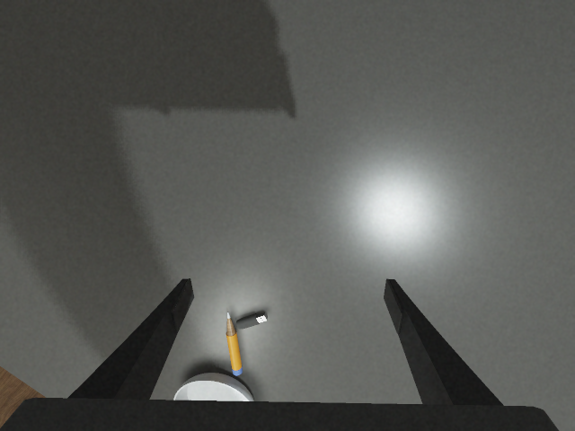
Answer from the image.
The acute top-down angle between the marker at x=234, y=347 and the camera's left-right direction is 86°.
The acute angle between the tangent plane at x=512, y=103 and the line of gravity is 90°.
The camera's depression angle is 68°.
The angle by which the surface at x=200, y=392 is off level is 0°.
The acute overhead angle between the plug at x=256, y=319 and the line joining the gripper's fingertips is 24°.
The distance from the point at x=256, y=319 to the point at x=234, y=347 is 0.054 m.
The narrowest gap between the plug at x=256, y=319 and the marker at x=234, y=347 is 0.005 m.
